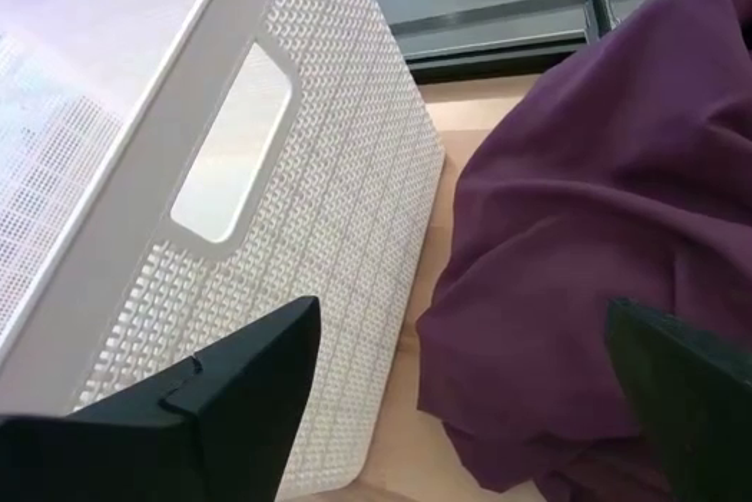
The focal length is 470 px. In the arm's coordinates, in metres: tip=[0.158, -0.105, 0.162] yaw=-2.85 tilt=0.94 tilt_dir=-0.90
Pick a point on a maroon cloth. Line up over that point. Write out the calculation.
Maroon cloth: at (662, 244)
Where the gripper would land: (577, 402)
Error right in the image ≈ 0.048 m
Error up in the image ≈ 0.059 m
Image right, in the arm's axes = (cos(yaw), sin(yaw)) = (cos(-2.85), sin(-2.85)) = (-0.958, -0.287)
Image up, in the arm's axes = (-sin(yaw), cos(yaw)) = (0.287, -0.958)
Move = error right * image right + error up * image up = 0.048 * (-0.958, -0.287) + 0.059 * (0.287, -0.958) = (-0.029, -0.070) m
New position = tip + move = (0.158, -0.105) + (-0.029, -0.070) = (0.129, -0.175) m
Distance to move = sqrt((-0.029)^2 + (-0.070)^2) = 0.076 m
Lined up to begin with (within 0.02 m)? 0.076 >= 0.02, so no
